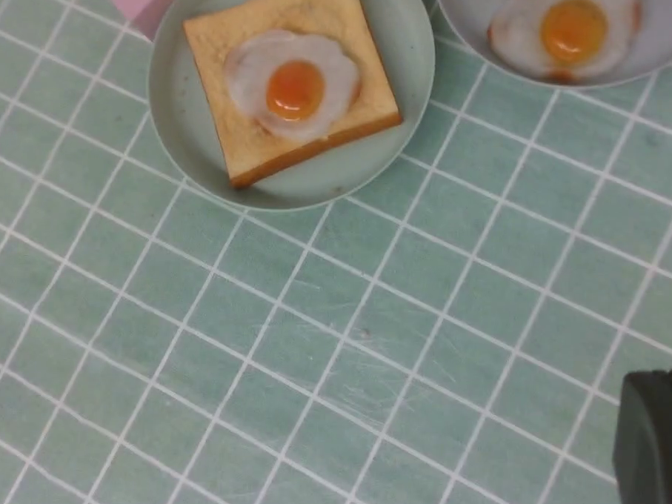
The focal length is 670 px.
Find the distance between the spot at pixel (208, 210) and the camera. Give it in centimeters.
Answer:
~46.1 centimeters
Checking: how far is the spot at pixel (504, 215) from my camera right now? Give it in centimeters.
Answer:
~41.0 centimeters
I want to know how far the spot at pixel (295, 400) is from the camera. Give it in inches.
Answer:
~16.5 inches
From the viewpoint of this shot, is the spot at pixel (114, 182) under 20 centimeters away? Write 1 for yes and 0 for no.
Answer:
0
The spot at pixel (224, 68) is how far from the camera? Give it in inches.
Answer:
~17.7 inches
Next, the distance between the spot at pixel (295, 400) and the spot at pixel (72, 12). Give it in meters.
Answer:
~0.332 meters
